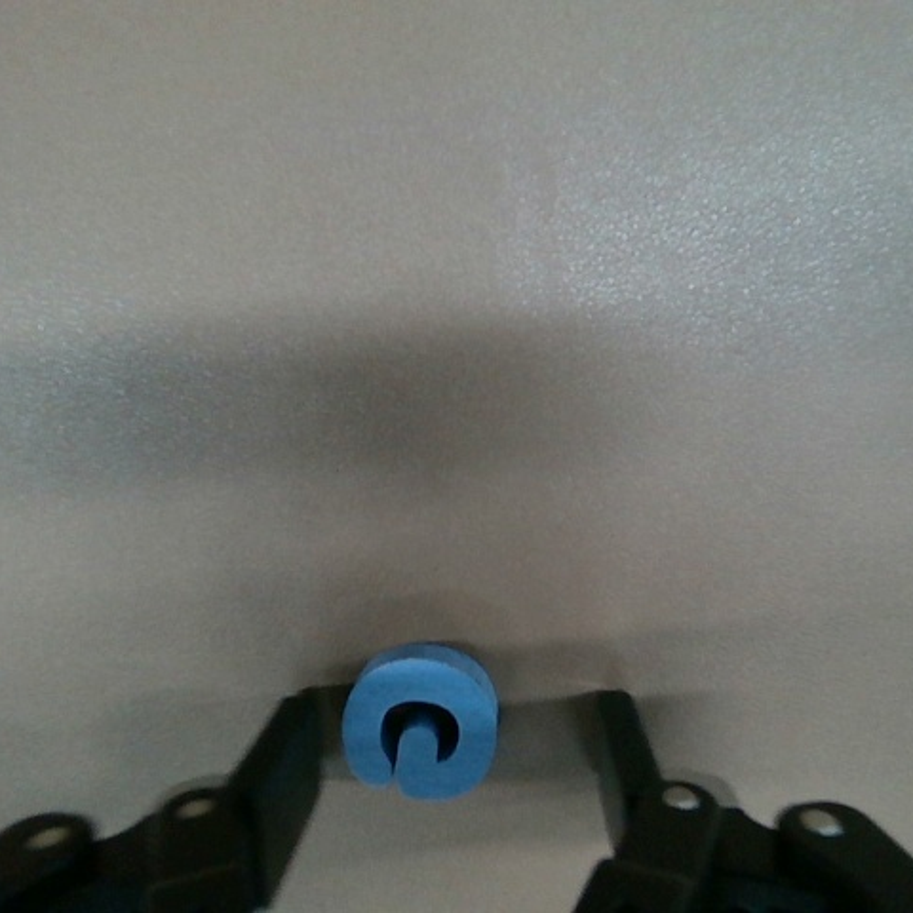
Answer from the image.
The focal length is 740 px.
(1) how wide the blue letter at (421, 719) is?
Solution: It's about 3.0 cm across.
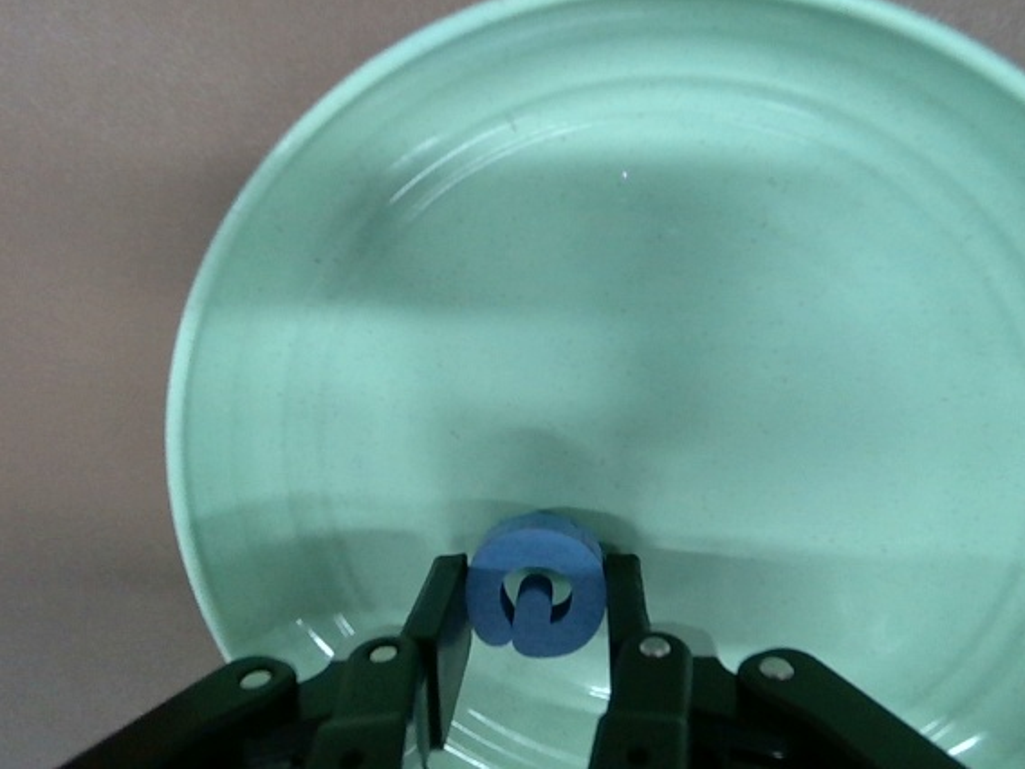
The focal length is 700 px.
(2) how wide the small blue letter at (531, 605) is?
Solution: It's about 2.9 cm across.
